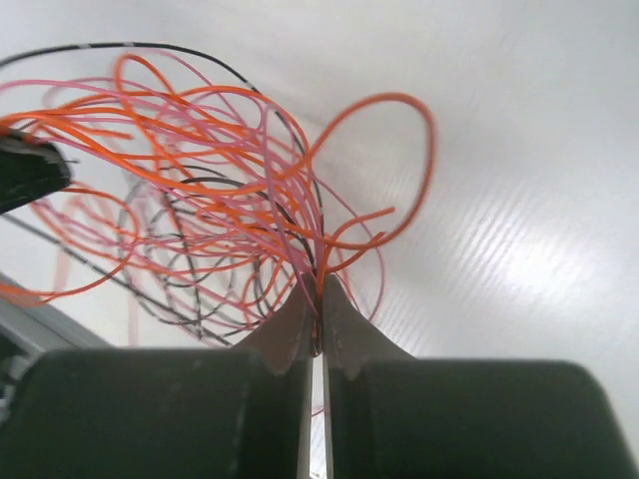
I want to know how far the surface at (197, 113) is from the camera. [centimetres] ~25.2 centimetres
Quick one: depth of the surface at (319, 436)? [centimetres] ~10.5 centimetres
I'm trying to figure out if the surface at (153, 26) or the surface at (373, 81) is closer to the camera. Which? The surface at (373, 81)
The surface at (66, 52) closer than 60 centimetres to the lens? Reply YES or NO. YES
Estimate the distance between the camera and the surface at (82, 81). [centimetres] ~27.7 centimetres
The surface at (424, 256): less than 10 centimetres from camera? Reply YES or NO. NO
